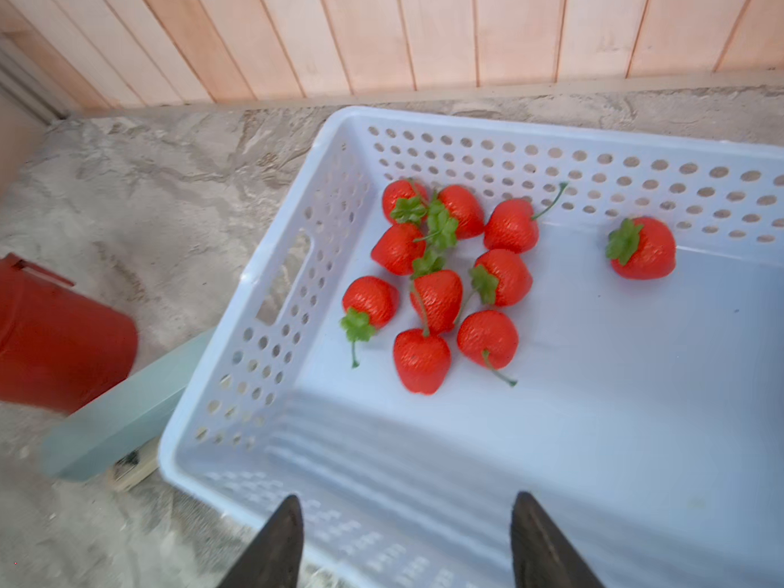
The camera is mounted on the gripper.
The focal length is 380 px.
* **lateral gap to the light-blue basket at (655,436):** right 0.148 meters
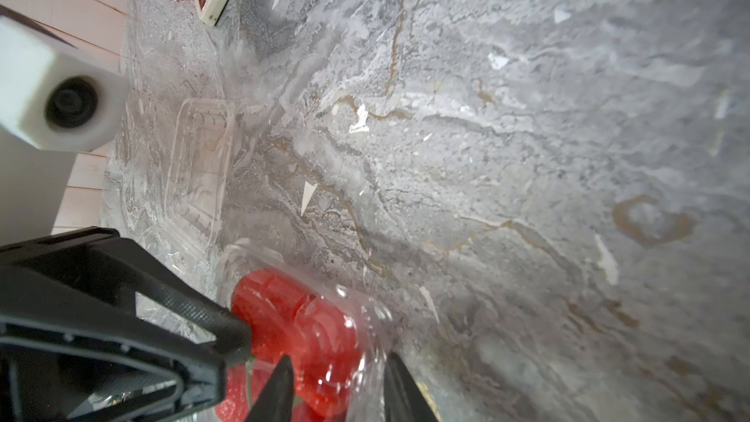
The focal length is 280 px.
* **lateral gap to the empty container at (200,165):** left 0.130 meters
